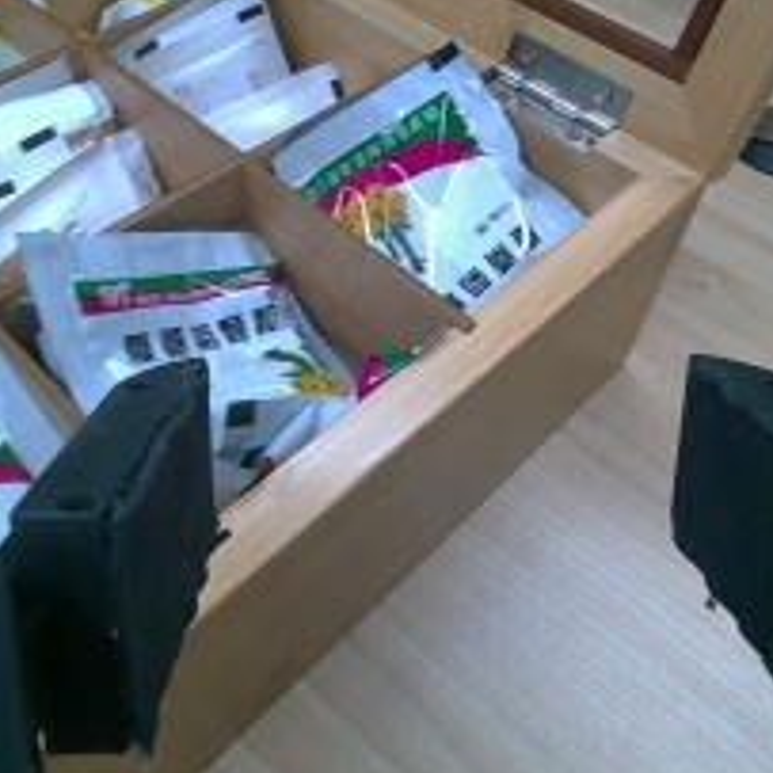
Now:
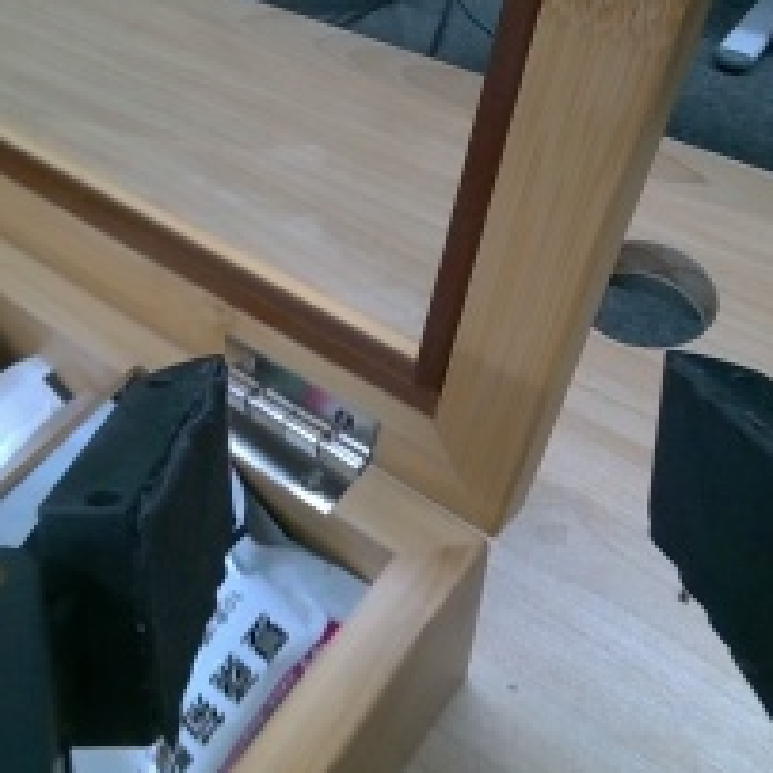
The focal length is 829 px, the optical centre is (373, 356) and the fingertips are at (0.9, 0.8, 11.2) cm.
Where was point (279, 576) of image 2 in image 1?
[533, 202]
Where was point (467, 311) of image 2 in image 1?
[725, 7]
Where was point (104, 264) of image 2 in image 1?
out of view
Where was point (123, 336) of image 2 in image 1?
[423, 33]
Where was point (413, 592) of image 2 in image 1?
[652, 197]
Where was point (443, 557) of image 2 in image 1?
[675, 182]
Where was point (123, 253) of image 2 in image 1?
out of view
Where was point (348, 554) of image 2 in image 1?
[584, 193]
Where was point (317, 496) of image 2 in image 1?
[577, 143]
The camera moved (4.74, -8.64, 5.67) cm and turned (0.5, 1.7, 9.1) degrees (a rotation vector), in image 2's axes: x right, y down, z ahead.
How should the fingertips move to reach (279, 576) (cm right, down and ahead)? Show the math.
Match in image 1: (533, 202)
Lens distortion: small
Without the rotation = (533, 202) rotated by (-0.5, -1.7, -9.1) degrees = (482, 189)
Shift in y = 189 - 576 = -387 px
Pixels from centre = 189 - 356 = -167 px
Depth = (focal length · move down - pixels from centre · move ahead) / shift = (829 · (-8.64) - (-167) · 5.67) / (-387) = (-7162.56 - (-946.89)) / (-387) = -6215.67 / (-387) = 16.1 cm
Right of the camera = (x - centre x) · depth / focal length = (279 - 373) · 16.1 / 829 = -1.8 cm
Down from the camera = (y - centre y) · depth / focal length = (576 - 356) · 16.1 / 829 = 4.3 cm
Offset = (right, down, depth) - fingertips = (-1.8, 4.3, 16.1) - (0.9, 0.8, 11.2) = (-2.7, 3.5, 4.9) cm
If I closed now, would that point be between the fingertips? no
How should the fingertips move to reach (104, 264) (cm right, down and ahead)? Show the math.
Match in image 1: out of view, so can't triangulate
Depth by eye ≈ 18.4 cm
Right of the camera = (x - centre x) · depth / focal length = (104 - 373) · 18.4 / 829 = -6.0 cm
Down from the camera = (y - centre y) · depth / focal length = (264 - 356) · 18.4 / 829 = -2.0 cm
Offset = (right, down, depth) - fingertips = (-6.0, -2.0, 18.4) - (0.9, 0.8, 11.2) = (-6.9, -2.8, 7.2) cm
If I closed now, would that point be between the fingertips? no
